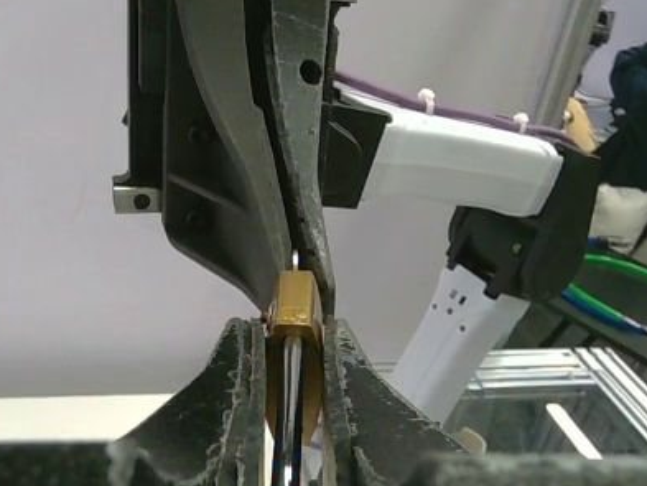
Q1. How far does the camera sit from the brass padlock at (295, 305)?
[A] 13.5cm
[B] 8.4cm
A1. A

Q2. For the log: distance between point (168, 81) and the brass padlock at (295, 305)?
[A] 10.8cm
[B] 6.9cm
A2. A

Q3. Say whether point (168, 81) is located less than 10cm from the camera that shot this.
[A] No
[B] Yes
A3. A

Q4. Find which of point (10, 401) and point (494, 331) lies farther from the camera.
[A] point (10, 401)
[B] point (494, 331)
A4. A

